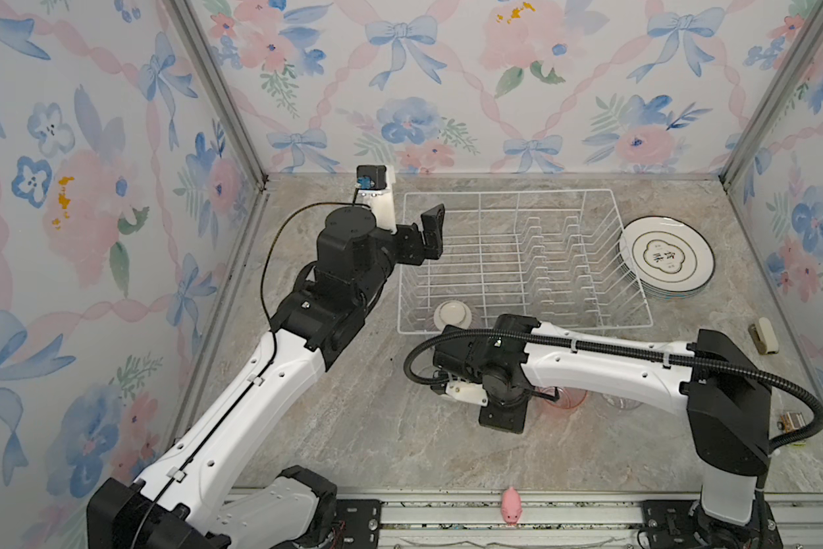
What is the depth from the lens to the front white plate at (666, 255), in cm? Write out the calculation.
Actual span ≈ 19.4 cm
Edges: (621, 255), (712, 255)
Span in pixels = 712 - 621 = 91 px
Focal length ≈ 490 px
Depth = focal length * actual span / span in pixels = 490 * 19.4 / 91 = 104.5 cm
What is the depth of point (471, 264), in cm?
106.6
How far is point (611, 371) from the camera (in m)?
0.508
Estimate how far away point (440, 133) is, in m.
1.170
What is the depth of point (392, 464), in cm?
81.6
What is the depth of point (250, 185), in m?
1.249
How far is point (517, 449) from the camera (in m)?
0.830
